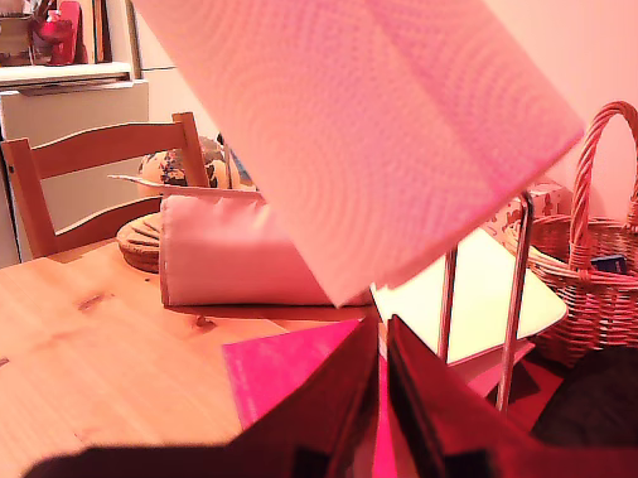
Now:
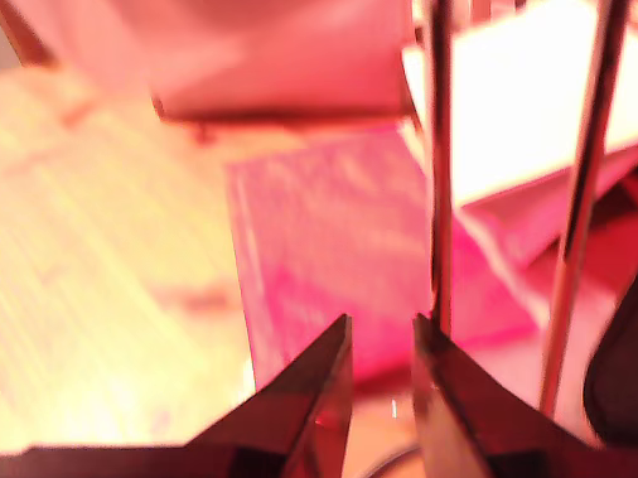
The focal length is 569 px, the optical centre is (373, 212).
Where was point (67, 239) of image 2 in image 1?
[96, 405]
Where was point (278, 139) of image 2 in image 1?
[264, 325]
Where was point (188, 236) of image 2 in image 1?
[198, 403]
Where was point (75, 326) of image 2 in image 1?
hidden
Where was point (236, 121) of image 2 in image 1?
[229, 310]
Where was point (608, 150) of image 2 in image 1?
[508, 341]
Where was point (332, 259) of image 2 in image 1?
hidden
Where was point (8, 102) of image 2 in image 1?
[27, 289]
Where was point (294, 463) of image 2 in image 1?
on the gripper
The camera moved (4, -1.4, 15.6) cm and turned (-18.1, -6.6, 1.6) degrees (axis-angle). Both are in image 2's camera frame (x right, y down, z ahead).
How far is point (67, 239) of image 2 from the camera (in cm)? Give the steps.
In image 1: (96, 405)
Lens distortion: small
With the camera's turn undone = (96, 405) rotated by (18.1, 6.6, -1.6) degrees = (188, 220)
Parallax in x = 188 - 67 = 121 px
Pixels from centre = 188 - 373 = -185 px
Depth = (focal length * move right - pixels from centre * move ahead) / parallax = (569 * 4 - (-185) * 15.6) / 121 = (2276 - (-2886)) / 121 = 5162 / 121 = 42.7 cm
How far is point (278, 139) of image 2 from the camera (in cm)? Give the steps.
In image 1: (264, 325)
Lens distortion: small
With the camera's turn undone = (264, 325) rotated by (18.1, 6.6, -1.6) degrees = (333, 145)
Parallax in x = 333 - 278 = 55 px
Pixels from centre = 333 - 373 = -40 px
Depth = (focal length * move right - pixels from centre * move ahead) / parallax = (569 * 4 - (-40) * 15.6) / 55 = (2276 - (-624)) / 55 = 2900 / 55 = 52.7 cm
